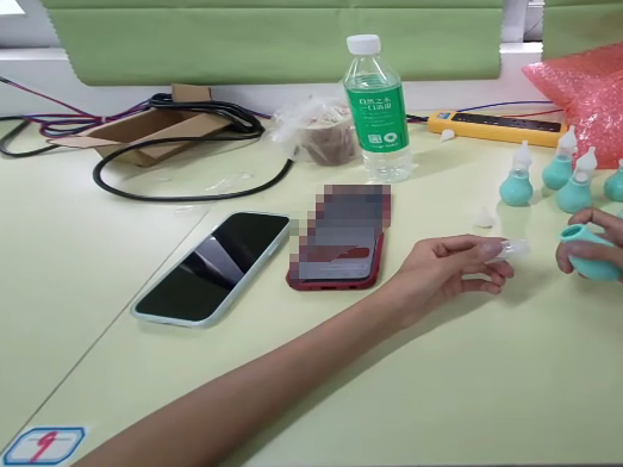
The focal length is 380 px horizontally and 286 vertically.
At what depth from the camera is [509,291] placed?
32.5 cm

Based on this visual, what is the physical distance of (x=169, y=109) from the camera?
2.292 feet

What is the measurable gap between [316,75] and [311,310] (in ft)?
1.596

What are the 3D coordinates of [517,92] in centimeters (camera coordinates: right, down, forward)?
(33.5, -30.5, 53.4)

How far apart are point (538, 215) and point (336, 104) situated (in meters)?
0.299

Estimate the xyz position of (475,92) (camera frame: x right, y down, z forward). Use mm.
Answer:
(268, -313, 563)

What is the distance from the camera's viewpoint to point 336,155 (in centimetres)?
50.6

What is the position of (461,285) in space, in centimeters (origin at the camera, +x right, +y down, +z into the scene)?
(12.2, 6.0, 31.7)

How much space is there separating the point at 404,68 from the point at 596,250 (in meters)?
0.476

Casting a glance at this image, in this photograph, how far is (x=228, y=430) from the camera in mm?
298

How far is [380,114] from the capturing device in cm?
37.9

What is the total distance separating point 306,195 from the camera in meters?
0.477

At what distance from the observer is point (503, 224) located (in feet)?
1.246

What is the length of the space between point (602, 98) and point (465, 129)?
19.7 cm

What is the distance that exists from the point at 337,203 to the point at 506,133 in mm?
273

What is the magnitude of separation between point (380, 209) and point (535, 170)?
0.728ft

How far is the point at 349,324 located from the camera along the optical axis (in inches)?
11.56

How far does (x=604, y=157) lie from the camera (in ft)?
1.285
